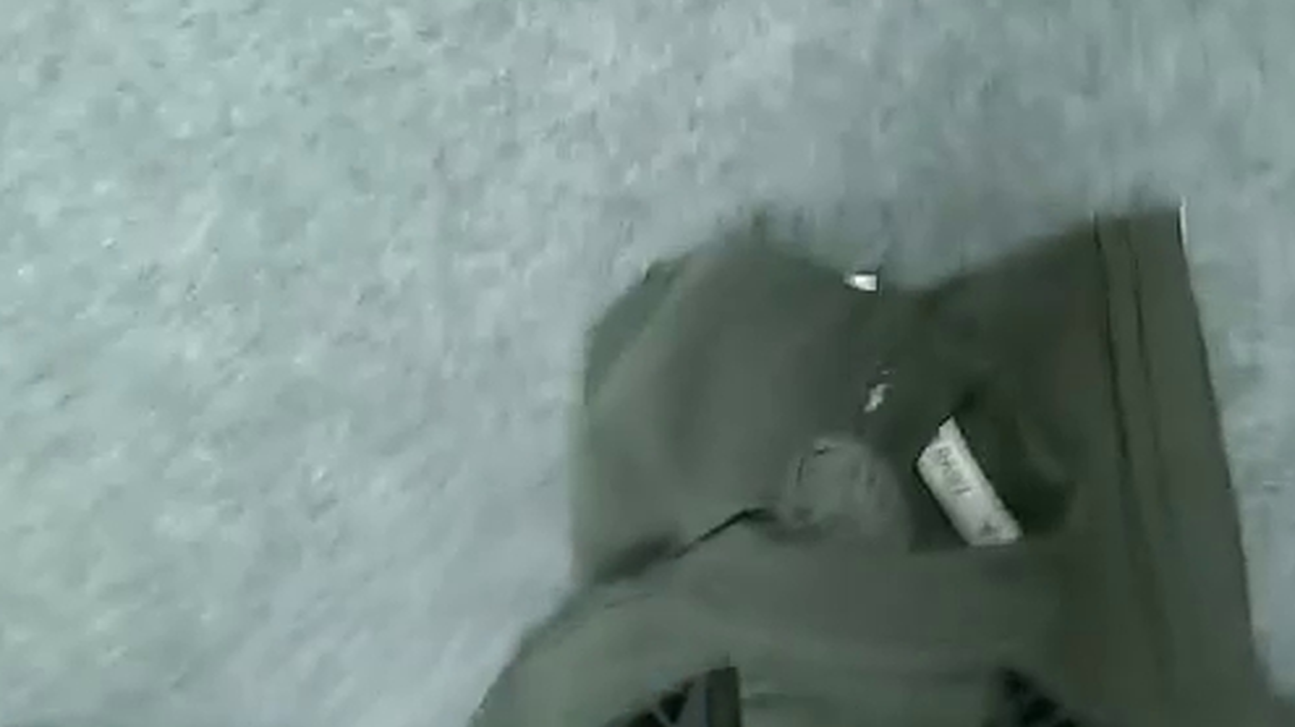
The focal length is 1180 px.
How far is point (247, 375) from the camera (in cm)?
29.9
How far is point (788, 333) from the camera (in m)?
0.24
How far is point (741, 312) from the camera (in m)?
0.24
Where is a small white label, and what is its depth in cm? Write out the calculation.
Location: (950, 472)
Opposite edges: (932, 439), (994, 542)
Apparent size = √((994 − 932)² + (542 − 439)²) = 120 px
True size ≈ 2.4 cm
Depth = focal length × true size / apparent size = 1180 × 2.4 / 120 = 23.6 cm
